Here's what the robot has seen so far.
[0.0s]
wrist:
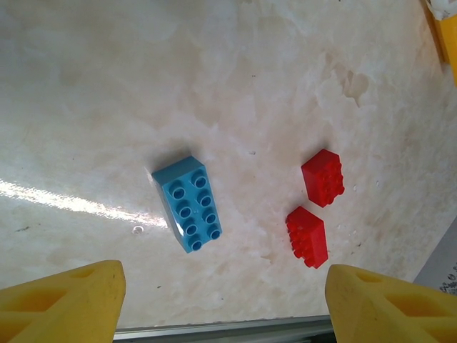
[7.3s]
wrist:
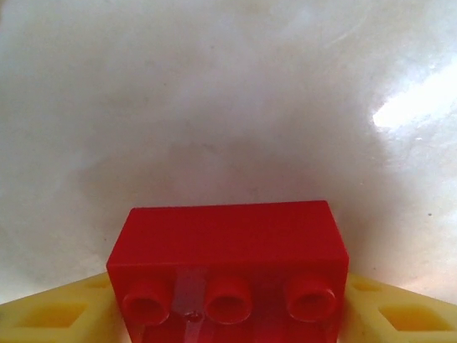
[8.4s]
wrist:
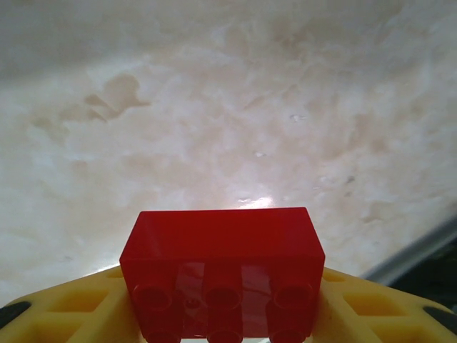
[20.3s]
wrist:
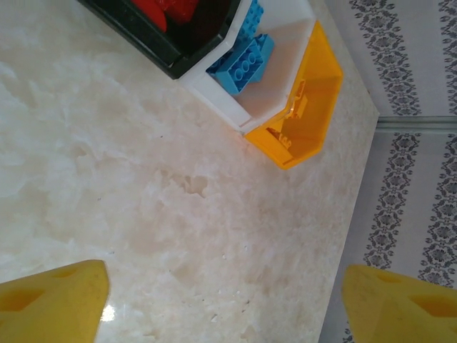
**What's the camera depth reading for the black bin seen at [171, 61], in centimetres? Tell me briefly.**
I'd estimate 27 centimeters.

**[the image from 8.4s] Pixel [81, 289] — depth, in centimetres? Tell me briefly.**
About 7 centimeters from the camera.

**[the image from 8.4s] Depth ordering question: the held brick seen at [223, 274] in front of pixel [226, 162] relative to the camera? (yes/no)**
yes

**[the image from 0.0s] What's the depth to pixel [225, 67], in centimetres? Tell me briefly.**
Roughly 19 centimeters from the viewpoint.

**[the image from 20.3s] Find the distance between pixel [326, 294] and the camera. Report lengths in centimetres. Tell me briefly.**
That's 74 centimeters.

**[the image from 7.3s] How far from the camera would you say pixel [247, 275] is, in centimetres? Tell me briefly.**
7 centimeters, roughly.

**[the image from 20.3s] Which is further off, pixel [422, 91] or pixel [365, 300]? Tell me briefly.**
Pixel [422, 91] is more distant.

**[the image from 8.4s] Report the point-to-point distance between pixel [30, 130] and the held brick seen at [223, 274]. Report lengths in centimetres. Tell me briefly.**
~19 centimeters

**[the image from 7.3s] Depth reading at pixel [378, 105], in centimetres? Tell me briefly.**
Its depth is about 7 centimeters.

